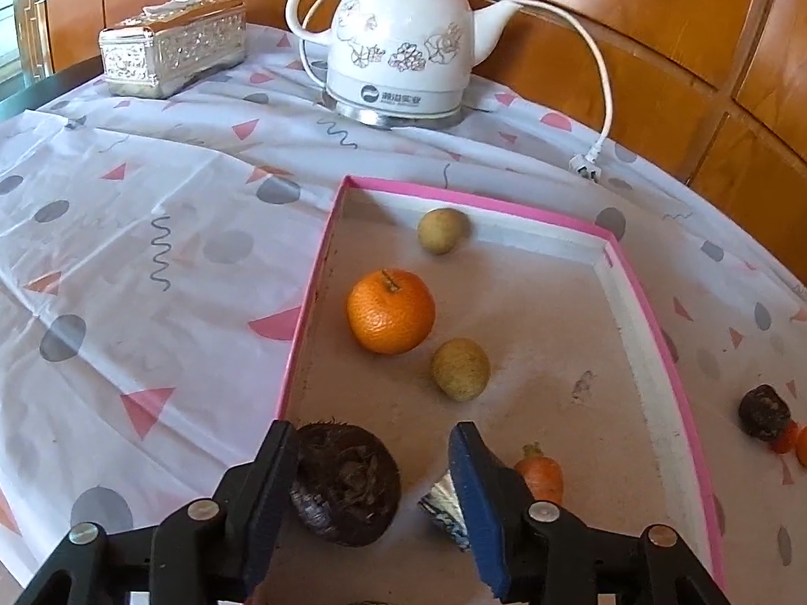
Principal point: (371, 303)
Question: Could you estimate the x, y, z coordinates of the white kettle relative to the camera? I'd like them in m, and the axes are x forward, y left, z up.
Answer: (0.306, -0.032, 0.252)

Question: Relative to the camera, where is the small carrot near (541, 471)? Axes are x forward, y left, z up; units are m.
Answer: (0.143, -0.066, -0.057)

